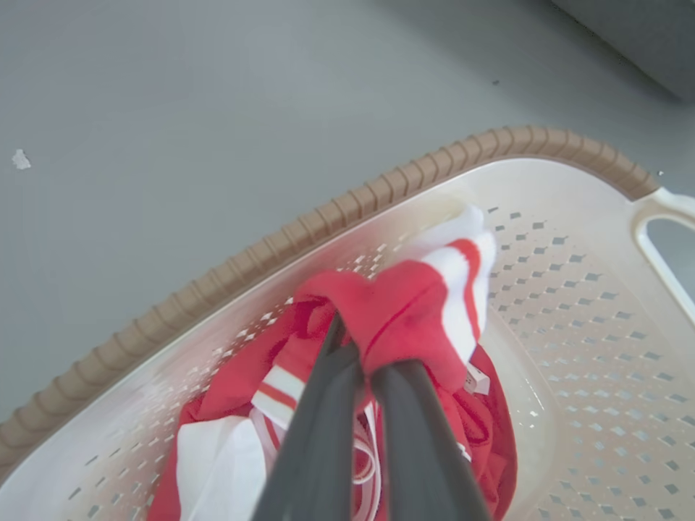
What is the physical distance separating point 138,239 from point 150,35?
0.635 ft

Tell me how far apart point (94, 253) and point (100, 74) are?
0.16 meters

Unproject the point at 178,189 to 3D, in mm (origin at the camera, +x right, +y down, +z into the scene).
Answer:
(-132, -56, 284)

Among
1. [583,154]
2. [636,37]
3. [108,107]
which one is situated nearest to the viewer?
[583,154]

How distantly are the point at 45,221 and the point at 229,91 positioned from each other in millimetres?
174

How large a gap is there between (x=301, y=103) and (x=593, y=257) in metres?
0.27

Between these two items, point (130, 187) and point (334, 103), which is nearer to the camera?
point (130, 187)

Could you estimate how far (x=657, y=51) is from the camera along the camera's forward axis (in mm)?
235

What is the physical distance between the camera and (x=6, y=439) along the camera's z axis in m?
0.10

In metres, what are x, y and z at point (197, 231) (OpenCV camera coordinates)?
(-0.114, -0.022, 0.278)

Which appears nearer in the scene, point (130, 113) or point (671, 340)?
point (671, 340)

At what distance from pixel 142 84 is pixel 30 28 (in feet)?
0.39

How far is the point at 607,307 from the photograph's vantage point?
0.471ft

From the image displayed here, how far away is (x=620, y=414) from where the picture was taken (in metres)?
0.16

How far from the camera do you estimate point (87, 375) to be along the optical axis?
0.10 metres

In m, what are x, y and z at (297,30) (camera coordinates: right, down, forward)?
(-0.046, -0.212, 0.320)

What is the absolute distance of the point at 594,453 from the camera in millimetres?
184

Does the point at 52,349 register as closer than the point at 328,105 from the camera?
Yes

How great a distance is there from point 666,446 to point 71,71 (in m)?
0.48

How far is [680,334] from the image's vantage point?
12.2 centimetres

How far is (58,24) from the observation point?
12.19 inches

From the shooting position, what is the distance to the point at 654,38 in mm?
230

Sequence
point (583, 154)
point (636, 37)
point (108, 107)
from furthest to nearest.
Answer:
point (108, 107)
point (636, 37)
point (583, 154)
